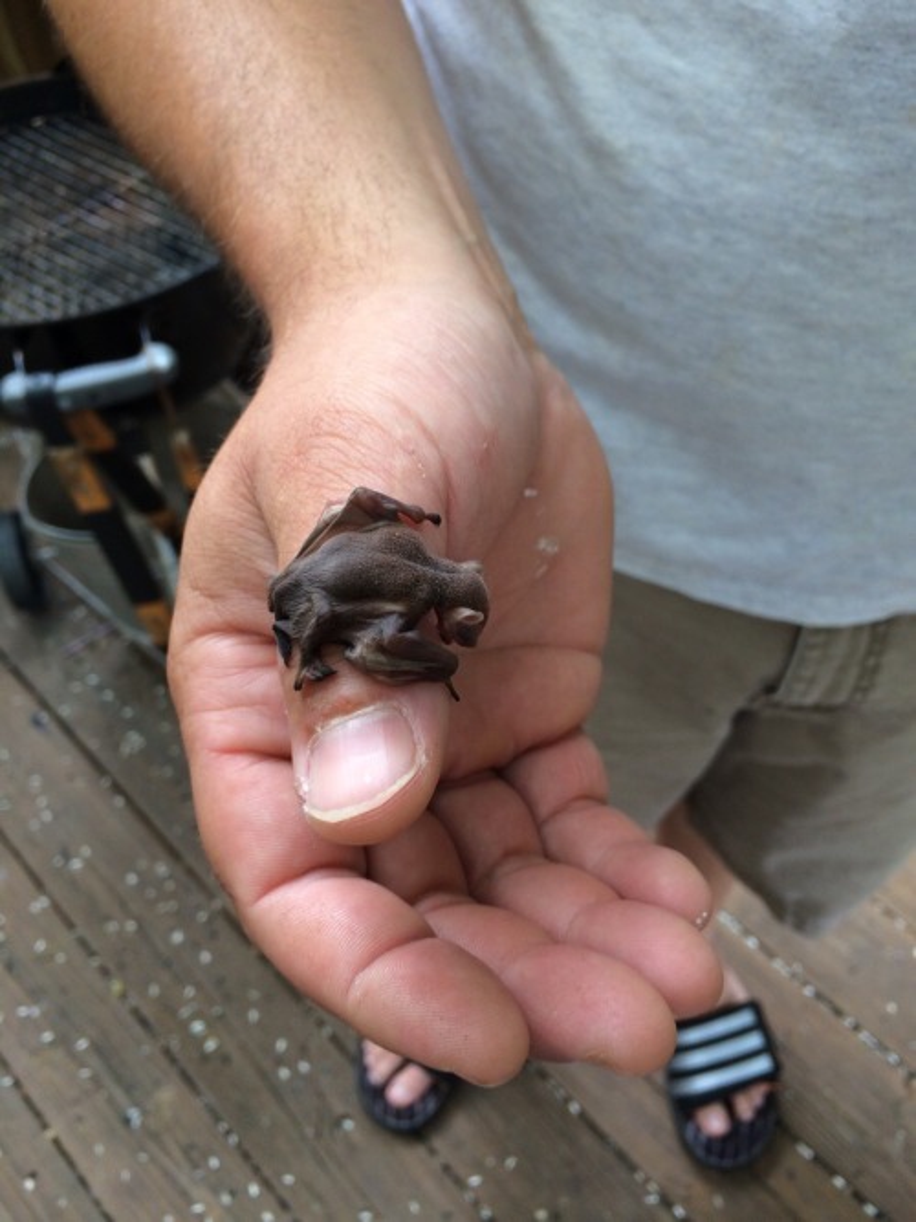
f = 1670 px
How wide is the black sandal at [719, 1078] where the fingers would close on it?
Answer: 0.10 meters
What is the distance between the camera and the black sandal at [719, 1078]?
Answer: 1.53 meters
